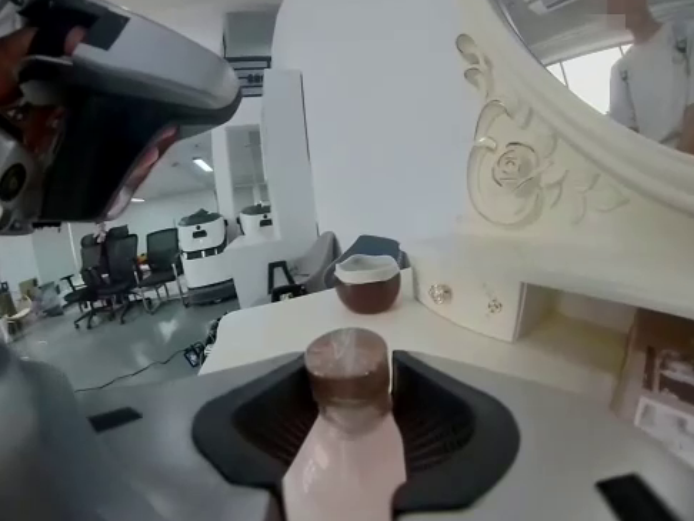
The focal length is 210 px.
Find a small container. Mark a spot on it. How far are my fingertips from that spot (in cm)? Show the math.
Where the fingertips would meet: pixel (347, 342), depth ≈ 10.7 cm
Small container: pixel (367, 281), depth ≈ 27.8 cm
Forward = object depth − fingertip depth = 27.8 − 10.7 = 17.1 cm
Right of the fingertips ≈ 1.6 cm
Down from the fingertips ≈ 0.0 cm
Straight-line distance = √(forward² + right² + down²) = √(17.1² + 1.6² + 0.0²) = 17.2 cm
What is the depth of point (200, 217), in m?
2.000
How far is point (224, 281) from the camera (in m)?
2.084
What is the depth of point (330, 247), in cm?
104.5
